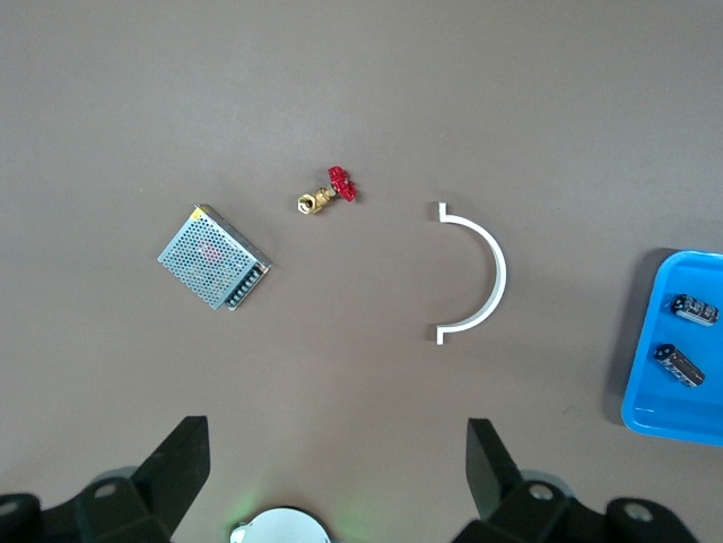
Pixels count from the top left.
- Checking: how far is the spot at pixel 281,216 from my camera right now? In metres, please. Return JSON.
- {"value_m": 0.627}
- Checking: how far is the spot at pixel 307,481 from my camera right now? In metres, please. Return JSON.
- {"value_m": 0.706}
- Checking: how far is the spot at pixel 167,388 from my camera right now? In metres, please. Return JSON.
- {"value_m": 0.695}
- Checking: how far is the spot at pixel 423,516 from my camera right now? In metres, please. Return JSON.
- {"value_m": 0.701}
- Checking: how far is the spot at pixel 198,498 from my camera right now? In metres, please. Return JSON.
- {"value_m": 0.729}
